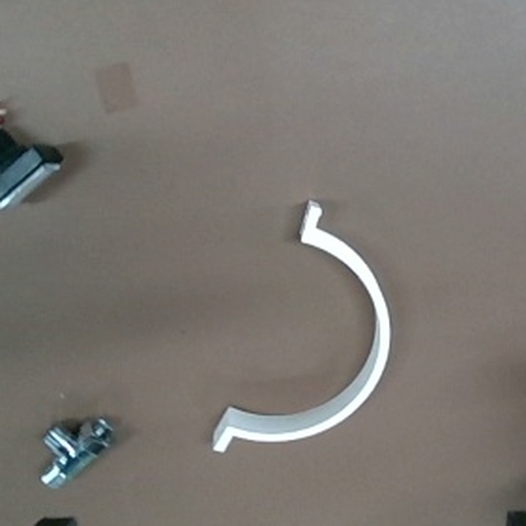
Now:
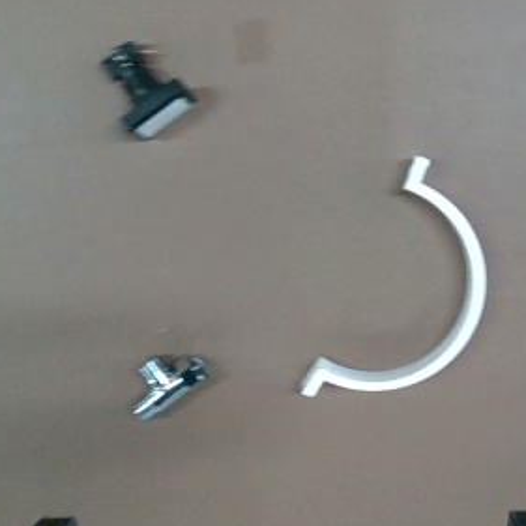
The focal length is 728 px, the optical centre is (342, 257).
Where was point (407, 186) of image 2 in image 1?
[302, 234]
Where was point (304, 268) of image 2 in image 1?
[202, 323]
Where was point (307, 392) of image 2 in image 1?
[218, 447]
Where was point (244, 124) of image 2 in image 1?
[119, 180]
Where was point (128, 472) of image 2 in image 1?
out of view
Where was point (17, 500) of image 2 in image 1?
out of view
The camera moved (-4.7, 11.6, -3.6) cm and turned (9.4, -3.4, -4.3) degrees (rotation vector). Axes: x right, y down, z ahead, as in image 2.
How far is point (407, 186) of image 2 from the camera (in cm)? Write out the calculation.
Same point in image 1: (302, 234)
Lens distortion: small
Corrected for the turn = (302, 234) rotated by (-9.4, 3.4, 4.3) degrees = (342, 353)
Disparity in y = 353 - 186 = 167 px
Pixels from centre = 353 - 257 = 96 px
Depth = (focal length * move down - pixels from centre * move ahead) / disparity = (728 * 11.6 - 96 * (-3.6)) / 167 = (8444.8 - (-345.6)) / 167 = 8790.4 / 167 = 52.6 cm
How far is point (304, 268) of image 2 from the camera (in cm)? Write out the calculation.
Same point in image 1: (202, 323)
Lens distortion: small
Corrected for the turn = (202, 323) rotated by (-9.4, 3.4, 4.3) degrees = (234, 436)
Disparity in y = 436 - 268 = 168 px
Pixels from centre = 436 - 257 = 179 px
Depth = (focal length * move down - pixels from centre * move ahead) / disparity = (728 * 11.6 - 179 * (-3.6)) / 168 = (8444.8 - (-644.4)) / 168 = 9089.2 / 168 = 54.1 cm
